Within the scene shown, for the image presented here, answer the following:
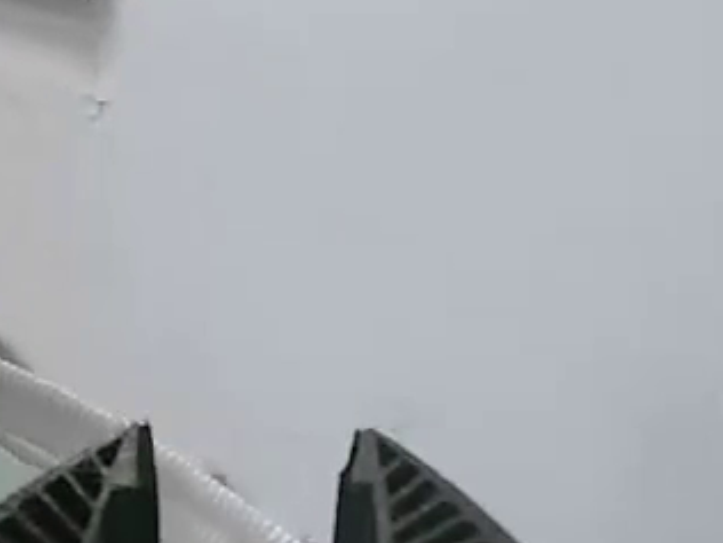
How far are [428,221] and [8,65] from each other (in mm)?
313

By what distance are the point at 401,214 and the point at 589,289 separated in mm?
92

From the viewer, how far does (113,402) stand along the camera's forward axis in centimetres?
60.3

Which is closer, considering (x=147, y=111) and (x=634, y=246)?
(x=634, y=246)

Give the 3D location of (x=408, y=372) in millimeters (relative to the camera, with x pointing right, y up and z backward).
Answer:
(21, -47, -483)

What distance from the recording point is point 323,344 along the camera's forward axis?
509mm

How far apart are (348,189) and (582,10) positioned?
5.25 inches

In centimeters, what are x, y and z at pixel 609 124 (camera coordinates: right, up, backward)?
(9.7, 5.8, -41.7)

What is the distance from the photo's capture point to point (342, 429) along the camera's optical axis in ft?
1.671

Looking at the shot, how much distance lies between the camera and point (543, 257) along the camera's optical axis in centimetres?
43.8

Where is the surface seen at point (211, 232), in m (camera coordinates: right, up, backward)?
(-0.079, 0.021, -0.543)

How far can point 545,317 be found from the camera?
0.441 metres

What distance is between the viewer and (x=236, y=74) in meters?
0.521

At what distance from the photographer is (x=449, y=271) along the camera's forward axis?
1.523ft

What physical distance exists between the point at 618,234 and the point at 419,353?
0.355 ft

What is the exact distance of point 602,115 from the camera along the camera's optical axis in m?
0.417

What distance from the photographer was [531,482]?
453mm

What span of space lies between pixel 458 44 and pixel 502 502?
20.0 centimetres

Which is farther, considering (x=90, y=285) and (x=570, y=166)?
(x=90, y=285)

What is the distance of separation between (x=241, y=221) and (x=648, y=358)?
214mm
